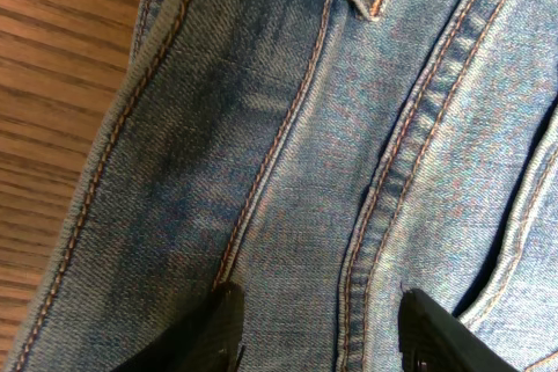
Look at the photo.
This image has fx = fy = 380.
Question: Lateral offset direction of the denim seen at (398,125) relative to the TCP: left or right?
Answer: Right

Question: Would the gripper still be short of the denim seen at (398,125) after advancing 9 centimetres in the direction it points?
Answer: No

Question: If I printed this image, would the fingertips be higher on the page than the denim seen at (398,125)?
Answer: No

